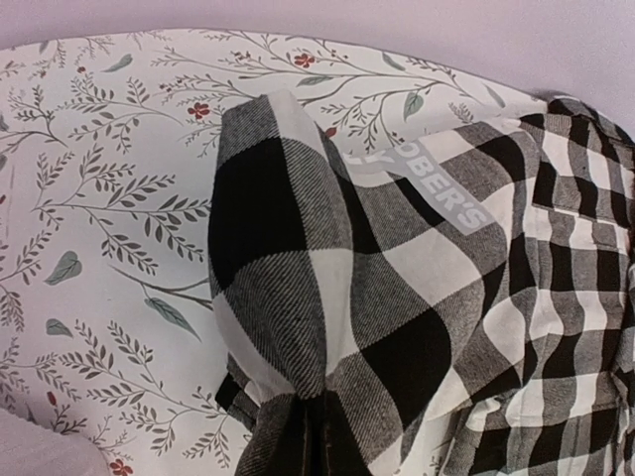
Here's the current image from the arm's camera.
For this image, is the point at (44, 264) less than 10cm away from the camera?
No.
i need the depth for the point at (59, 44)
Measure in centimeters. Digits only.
22
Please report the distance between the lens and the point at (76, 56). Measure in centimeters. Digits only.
22
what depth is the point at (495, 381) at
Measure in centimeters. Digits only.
17
